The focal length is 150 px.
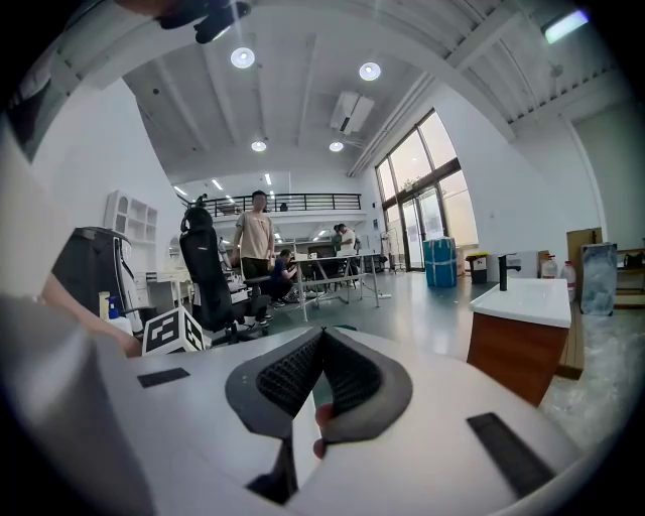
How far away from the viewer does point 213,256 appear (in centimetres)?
83.7

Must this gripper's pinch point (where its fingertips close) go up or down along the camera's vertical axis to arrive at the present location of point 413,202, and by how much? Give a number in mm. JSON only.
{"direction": "up", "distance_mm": 1635}

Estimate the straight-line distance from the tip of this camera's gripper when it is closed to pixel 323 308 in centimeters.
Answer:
218.3

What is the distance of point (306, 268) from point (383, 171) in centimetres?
536.1

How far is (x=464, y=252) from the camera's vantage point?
2.717 meters

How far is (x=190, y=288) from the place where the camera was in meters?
2.891

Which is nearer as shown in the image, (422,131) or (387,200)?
(422,131)

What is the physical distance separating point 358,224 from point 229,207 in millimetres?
6140

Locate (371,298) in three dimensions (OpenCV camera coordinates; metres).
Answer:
(0.790, 0.759, 2.415)

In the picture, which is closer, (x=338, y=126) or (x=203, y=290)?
(x=203, y=290)

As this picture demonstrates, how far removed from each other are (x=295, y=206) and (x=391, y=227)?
13.825 ft

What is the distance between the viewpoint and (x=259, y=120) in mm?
4575

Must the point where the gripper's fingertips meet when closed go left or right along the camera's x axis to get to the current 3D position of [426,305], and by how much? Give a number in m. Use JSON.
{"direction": "right", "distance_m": 1.364}

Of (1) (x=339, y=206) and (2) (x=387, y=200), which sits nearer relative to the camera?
(2) (x=387, y=200)

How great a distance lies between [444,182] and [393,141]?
253.2 centimetres

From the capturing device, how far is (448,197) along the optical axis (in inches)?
119.23

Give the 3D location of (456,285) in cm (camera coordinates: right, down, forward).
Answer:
(244.2, 60.1, 226.7)

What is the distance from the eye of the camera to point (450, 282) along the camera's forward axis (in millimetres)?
2277

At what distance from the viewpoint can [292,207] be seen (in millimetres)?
6760

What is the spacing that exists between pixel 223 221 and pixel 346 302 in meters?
6.083

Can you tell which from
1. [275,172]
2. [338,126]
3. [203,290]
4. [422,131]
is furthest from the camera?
[275,172]

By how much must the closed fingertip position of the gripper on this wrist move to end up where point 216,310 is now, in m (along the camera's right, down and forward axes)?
(-0.714, 0.334, 0.755)

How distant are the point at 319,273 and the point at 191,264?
5.171 ft

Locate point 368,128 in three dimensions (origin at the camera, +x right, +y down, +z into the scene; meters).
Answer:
(1.712, -4.809, 4.783)

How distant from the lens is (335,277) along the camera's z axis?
217.9 cm

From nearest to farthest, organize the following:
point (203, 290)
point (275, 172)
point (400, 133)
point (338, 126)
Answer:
point (203, 290) → point (400, 133) → point (338, 126) → point (275, 172)

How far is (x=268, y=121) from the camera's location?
15.252ft
